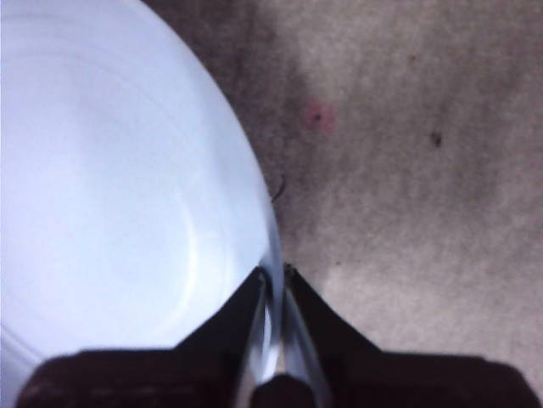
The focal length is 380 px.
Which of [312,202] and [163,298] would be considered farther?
[163,298]

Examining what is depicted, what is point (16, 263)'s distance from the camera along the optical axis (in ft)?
0.556

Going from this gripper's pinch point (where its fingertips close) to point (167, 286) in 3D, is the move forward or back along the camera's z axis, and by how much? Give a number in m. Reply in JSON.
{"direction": "forward", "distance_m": 0.031}

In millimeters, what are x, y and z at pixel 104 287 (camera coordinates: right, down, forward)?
(-74, 36, 163)

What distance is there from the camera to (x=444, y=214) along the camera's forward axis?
0.415 feet

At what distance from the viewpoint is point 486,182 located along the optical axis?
12.0 centimetres

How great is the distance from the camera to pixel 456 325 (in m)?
0.137

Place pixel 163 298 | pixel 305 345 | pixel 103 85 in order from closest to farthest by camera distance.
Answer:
pixel 305 345 < pixel 103 85 < pixel 163 298

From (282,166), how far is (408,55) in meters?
0.052

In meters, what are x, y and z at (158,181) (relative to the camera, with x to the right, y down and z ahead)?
(-0.044, -0.008, 0.142)

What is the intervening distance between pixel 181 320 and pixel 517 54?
0.148 metres

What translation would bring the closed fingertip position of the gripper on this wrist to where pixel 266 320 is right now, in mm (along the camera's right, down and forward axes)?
(-5, 7, -4)

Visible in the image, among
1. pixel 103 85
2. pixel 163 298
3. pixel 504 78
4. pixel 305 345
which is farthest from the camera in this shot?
pixel 163 298

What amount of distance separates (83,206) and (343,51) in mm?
114

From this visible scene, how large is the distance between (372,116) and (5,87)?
0.441ft

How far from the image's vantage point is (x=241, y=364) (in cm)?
7.6

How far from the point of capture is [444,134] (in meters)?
0.119

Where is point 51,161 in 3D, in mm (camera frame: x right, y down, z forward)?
(-88, -16, 150)

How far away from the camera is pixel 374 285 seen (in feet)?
0.458

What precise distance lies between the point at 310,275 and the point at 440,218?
50mm

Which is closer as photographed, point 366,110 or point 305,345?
point 305,345

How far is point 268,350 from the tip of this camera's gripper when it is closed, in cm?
2.0

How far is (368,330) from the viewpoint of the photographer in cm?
14.6

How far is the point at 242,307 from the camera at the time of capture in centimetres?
9.9

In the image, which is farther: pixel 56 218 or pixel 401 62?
pixel 56 218

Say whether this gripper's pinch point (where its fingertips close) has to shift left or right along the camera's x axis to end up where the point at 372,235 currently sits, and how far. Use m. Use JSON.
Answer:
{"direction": "right", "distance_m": 0.032}

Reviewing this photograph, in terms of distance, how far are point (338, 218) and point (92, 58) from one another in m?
0.102
